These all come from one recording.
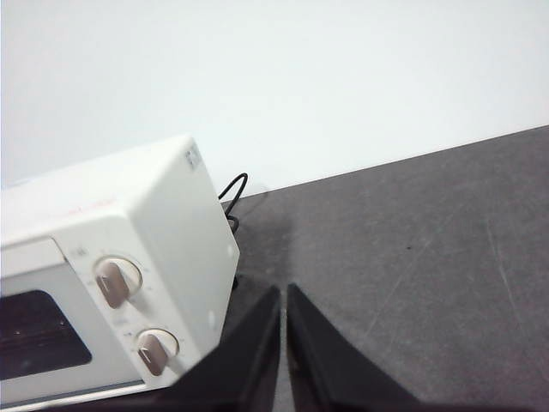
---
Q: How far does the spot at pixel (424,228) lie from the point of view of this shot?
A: 516 mm
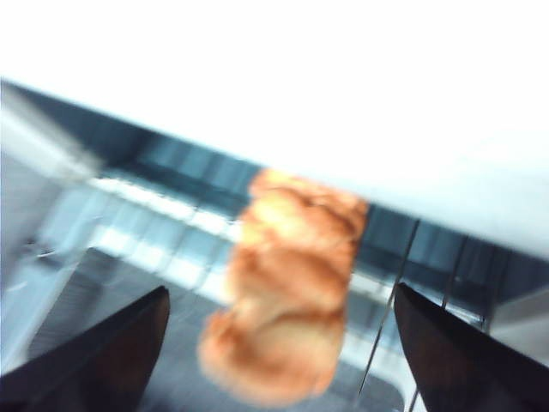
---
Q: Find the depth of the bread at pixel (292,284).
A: 148 mm
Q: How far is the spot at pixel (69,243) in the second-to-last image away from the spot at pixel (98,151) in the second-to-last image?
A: 517 mm
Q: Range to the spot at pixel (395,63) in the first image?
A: 659 mm
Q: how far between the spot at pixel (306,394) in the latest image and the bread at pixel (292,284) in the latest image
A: 39 mm
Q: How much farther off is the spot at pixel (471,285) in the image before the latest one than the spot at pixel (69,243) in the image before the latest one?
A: 109 mm
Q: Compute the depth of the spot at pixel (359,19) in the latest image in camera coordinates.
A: 83 mm
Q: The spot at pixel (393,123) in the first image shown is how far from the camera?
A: 704 mm
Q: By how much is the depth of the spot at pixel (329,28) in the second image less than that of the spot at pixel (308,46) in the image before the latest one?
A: 565 mm
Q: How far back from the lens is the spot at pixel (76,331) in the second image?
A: 281 mm
